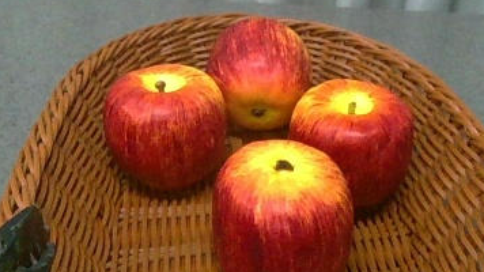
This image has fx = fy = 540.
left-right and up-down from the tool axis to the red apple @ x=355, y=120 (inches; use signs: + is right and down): (2.5, 3.2)
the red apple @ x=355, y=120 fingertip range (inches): 7.6
